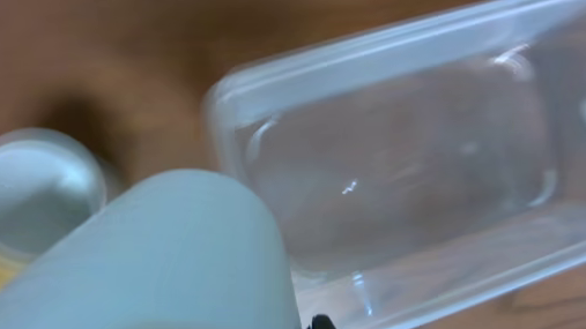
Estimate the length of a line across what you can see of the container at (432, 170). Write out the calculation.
Real size ≈ 27.0 cm
Opposite edges: (419, 20), (500, 294)
Size in pixels = √((500 − 419)² + (294 − 20)²) = 286 px
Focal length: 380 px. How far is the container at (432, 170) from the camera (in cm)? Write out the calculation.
Distance = focal length × real size / size in pixels = 380 × 27.0 / 286 = 35.9 cm
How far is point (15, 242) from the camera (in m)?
0.23
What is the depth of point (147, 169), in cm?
30.9
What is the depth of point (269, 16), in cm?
31.8
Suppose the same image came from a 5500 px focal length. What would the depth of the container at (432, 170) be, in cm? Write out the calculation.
Distance = focal length × real size / size in pixels = 5500 × 27.0 / 286 = 519.2 cm
